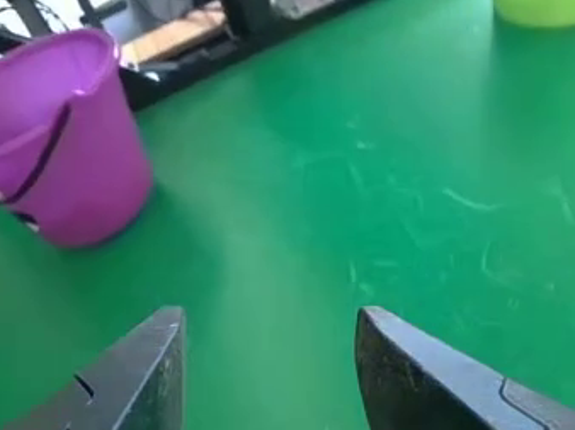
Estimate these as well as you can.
fingertips—the purple cup distance? A rough figure will do. Answer in a sentence. The distance from the fingertips to the purple cup is 31 centimeters.
